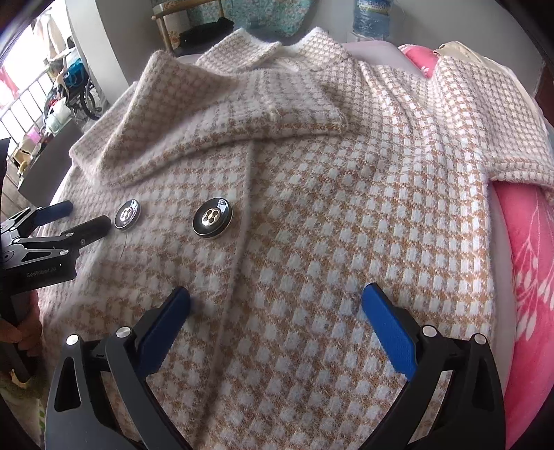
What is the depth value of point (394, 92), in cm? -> 18.6 centimetres
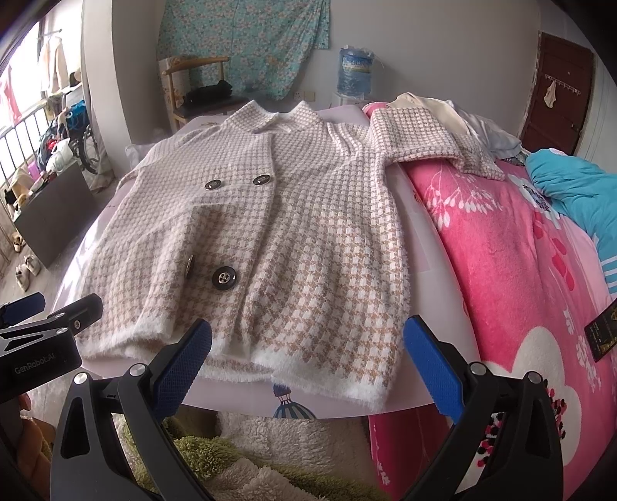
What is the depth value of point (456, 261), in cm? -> 27.5 centimetres
